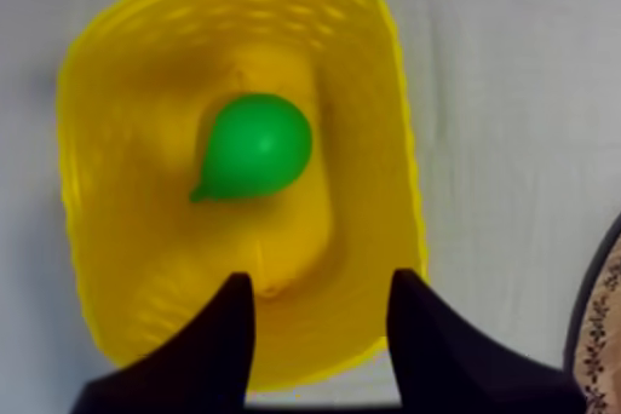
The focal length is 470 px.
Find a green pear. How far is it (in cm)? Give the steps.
Pixel: (252, 148)
Edge pixels: (206, 147), (311, 147)
Span in pixels = 311 - 206 = 105 px
True span ≈ 6.8 cm
Depth = focal length × true span / span in pixels = 470 × 6.8 / 105 = 30.4 cm
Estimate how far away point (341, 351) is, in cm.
24.1
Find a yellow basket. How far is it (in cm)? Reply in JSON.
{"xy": [90, 271], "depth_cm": 24.2}
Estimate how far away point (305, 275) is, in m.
0.35
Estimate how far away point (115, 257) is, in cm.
27.0
